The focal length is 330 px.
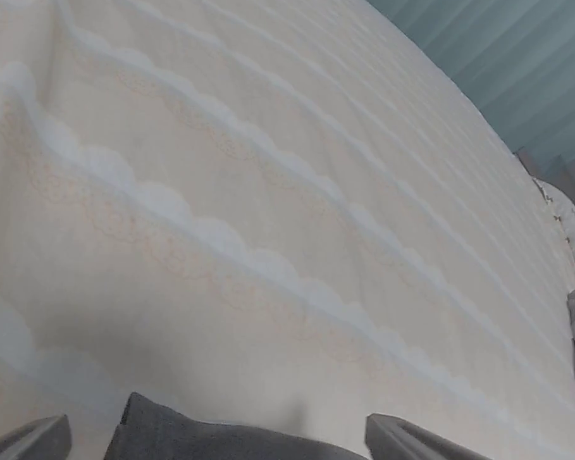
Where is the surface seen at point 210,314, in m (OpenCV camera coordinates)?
(-0.029, 0.033, 0.123)

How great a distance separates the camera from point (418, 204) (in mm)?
299

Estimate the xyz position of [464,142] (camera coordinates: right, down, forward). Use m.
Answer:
(0.334, -0.165, 0.590)

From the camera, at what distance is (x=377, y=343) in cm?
17.7

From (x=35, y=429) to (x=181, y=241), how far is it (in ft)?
0.290

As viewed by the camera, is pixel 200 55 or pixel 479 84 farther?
pixel 479 84

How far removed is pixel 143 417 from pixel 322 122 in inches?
9.29

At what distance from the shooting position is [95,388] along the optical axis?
0.084 metres

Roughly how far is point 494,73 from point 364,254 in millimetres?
1572

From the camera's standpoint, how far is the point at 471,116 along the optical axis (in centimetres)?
86.2

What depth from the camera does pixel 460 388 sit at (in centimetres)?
21.2

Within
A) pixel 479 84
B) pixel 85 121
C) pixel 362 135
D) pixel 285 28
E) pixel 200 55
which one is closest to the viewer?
pixel 85 121

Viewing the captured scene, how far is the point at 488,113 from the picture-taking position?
56.96 inches

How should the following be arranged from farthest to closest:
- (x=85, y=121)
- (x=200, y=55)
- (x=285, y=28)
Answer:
(x=285, y=28), (x=200, y=55), (x=85, y=121)

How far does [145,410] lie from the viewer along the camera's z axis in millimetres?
90

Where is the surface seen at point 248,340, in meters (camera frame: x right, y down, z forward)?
(-0.015, 0.045, 0.128)

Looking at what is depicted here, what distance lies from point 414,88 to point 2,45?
0.581 m

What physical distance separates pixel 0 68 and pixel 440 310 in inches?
12.34

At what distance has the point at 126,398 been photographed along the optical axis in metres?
0.088

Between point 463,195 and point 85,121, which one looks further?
point 463,195

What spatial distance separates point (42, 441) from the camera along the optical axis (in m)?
0.056

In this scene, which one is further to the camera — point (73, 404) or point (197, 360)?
point (197, 360)

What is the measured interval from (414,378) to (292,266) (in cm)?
10.4
